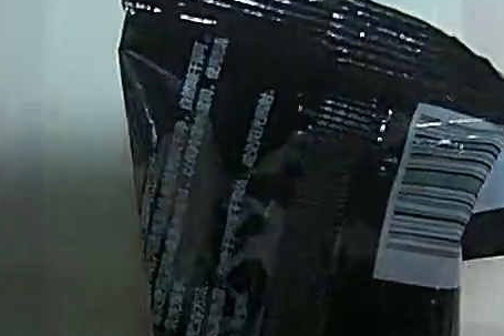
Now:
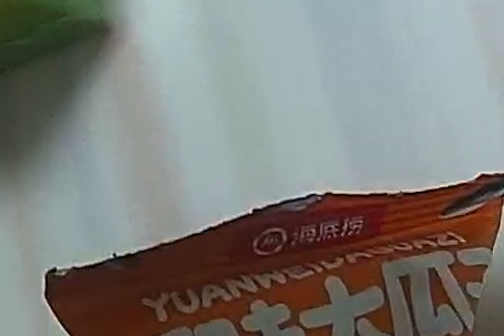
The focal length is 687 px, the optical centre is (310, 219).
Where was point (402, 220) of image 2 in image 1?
moved
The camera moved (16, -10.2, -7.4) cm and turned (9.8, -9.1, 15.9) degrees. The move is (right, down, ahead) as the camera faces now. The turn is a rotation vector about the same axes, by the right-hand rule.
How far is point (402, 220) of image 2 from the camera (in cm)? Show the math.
Same point in image 1: it moved, so can't triangulate
Estimated depth ≈ 8.5 cm
